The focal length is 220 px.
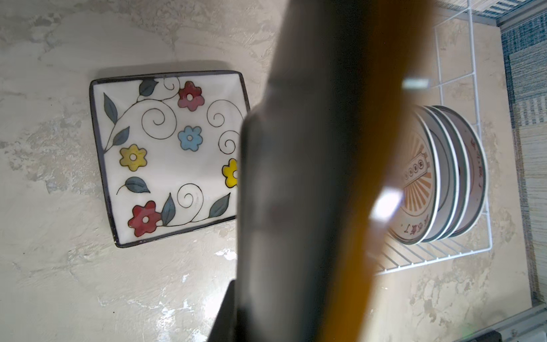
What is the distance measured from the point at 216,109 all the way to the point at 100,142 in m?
0.161

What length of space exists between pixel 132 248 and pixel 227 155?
0.185 meters

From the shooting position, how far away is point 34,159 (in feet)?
0.897

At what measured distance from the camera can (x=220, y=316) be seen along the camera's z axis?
0.063 metres

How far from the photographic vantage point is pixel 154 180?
1.012 feet

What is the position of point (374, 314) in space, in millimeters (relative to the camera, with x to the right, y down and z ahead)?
(193, 259, 455)

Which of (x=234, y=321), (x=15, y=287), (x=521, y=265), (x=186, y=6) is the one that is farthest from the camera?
(x=521, y=265)

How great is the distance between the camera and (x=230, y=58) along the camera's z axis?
375 mm

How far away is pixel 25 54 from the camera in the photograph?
0.273 meters

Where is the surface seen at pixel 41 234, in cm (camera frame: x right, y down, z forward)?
(-30.3, 7.8, 27.4)

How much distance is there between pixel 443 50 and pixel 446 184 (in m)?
0.457

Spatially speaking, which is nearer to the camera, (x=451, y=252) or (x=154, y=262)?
(x=154, y=262)

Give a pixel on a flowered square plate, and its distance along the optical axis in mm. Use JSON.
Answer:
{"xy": [165, 156], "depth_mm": 316}

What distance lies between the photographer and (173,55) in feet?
1.122

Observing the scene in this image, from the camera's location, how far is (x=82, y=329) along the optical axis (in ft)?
0.938

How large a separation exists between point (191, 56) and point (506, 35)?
0.894 m

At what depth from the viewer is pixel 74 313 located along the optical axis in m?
0.284

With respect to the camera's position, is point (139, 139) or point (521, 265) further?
point (521, 265)
